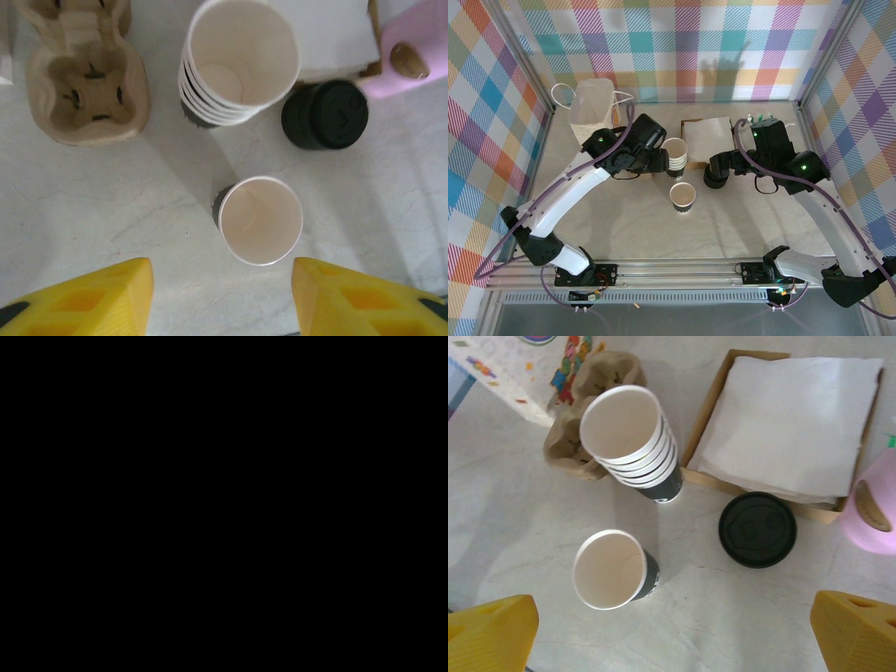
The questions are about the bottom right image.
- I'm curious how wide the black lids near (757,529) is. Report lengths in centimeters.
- Approximately 8.7cm
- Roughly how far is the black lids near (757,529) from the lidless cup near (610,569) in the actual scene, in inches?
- Approximately 8.1in
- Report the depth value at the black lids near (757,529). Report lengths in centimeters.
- Approximately 30.9cm
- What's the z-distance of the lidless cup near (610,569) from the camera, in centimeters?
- Approximately 38.5cm
